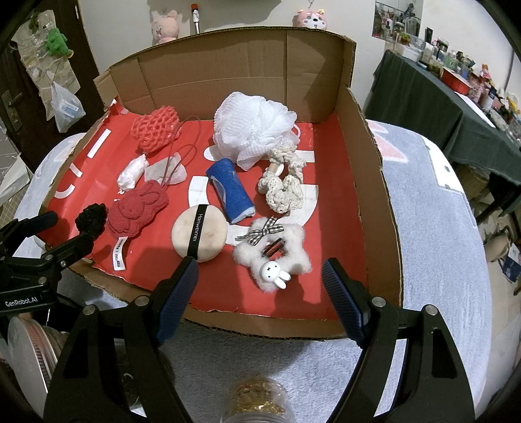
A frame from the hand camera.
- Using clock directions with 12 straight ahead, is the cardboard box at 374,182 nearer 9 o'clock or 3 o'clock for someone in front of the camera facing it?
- 9 o'clock
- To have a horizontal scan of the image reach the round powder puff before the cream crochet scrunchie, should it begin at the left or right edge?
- left
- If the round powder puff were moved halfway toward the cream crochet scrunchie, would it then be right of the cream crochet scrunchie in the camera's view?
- no
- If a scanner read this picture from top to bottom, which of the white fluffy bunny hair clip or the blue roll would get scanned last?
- the white fluffy bunny hair clip
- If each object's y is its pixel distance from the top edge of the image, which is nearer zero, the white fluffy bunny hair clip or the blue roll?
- the blue roll
